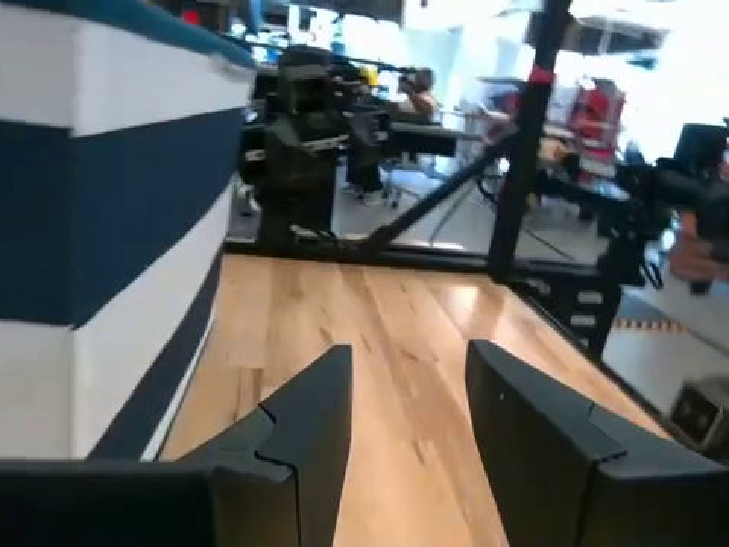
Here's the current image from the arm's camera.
Using the gripper's own axes, the move from the fingertips to the navy striped fabric bin @ <59, 104> is 3.9 in left, 2.2 in up and 1.9 in forward.
